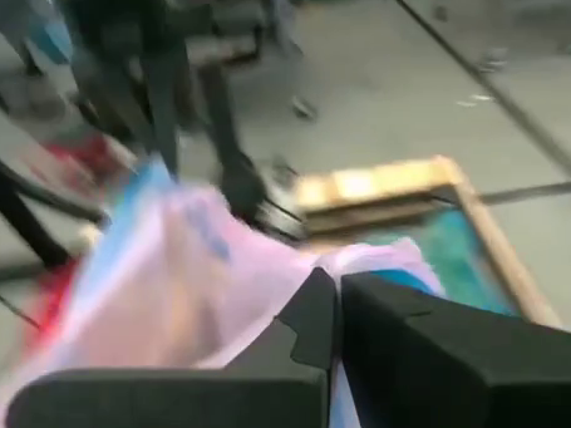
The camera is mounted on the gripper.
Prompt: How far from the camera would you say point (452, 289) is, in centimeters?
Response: 56.7 cm

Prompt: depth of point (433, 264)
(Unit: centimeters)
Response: 60.4 cm

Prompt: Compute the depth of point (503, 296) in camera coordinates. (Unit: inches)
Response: 22.5 in

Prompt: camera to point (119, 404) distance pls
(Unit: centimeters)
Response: 3.6 cm

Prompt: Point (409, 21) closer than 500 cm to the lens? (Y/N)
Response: Y

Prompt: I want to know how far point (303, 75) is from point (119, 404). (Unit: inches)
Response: 127.8 in

